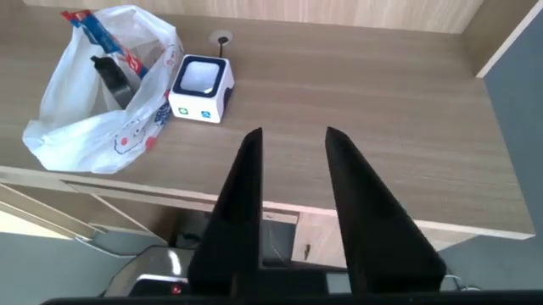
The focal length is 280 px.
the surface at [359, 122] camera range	52.3 cm
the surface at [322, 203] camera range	44.4 cm
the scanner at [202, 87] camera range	49.6 cm
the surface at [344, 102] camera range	54.6 cm
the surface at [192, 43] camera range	63.5 cm
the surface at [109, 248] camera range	109.4 cm
